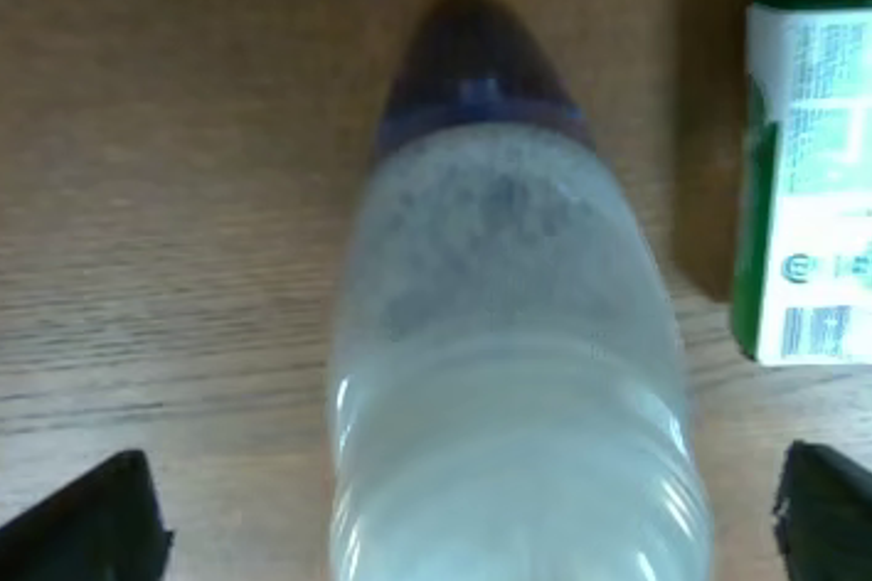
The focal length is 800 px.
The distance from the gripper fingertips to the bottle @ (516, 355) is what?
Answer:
1.9 cm
